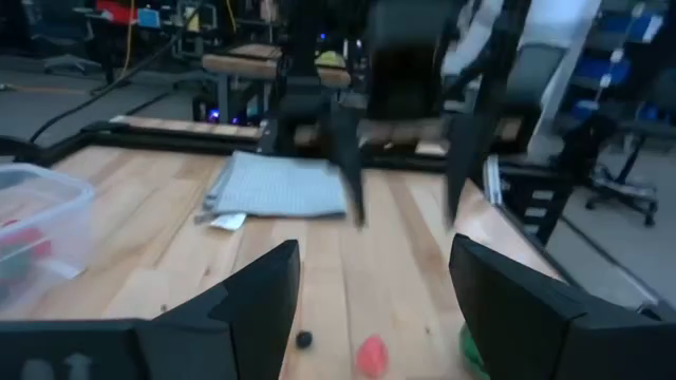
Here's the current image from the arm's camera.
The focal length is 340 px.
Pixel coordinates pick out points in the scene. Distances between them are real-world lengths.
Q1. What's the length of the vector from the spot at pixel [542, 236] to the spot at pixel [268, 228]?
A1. The Euclidean distance from the spot at pixel [542, 236] to the spot at pixel [268, 228] measures 636 millimetres.

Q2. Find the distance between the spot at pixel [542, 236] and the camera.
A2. The z-distance from the camera to the spot at pixel [542, 236] is 768 millimetres.

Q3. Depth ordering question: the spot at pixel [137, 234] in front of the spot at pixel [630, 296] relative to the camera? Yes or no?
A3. yes

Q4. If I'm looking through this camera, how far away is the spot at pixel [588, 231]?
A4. From the lens, the spot at pixel [588, 231] is about 2394 millimetres away.

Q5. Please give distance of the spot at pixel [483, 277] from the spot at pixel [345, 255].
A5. The actual distance between the spot at pixel [483, 277] and the spot at pixel [345, 255] is close to 341 millimetres.

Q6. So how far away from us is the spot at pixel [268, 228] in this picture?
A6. From where the picture was taken, the spot at pixel [268, 228] is about 451 millimetres away.

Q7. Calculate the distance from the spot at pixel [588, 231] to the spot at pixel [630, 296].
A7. From the spot at pixel [588, 231] to the spot at pixel [630, 296] it is 682 millimetres.

